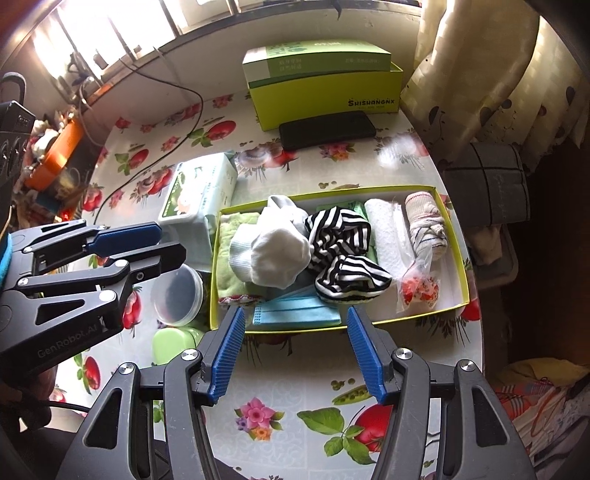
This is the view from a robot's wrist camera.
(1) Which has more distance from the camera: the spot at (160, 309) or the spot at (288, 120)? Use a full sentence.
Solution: In this photo, of the spot at (288, 120) and the spot at (160, 309), the more distant one is the spot at (288, 120).
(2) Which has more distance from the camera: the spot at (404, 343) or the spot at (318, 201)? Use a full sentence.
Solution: In this photo, of the spot at (318, 201) and the spot at (404, 343), the more distant one is the spot at (318, 201).
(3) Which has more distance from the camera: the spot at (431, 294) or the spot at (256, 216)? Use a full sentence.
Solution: In this photo, of the spot at (256, 216) and the spot at (431, 294), the more distant one is the spot at (256, 216).
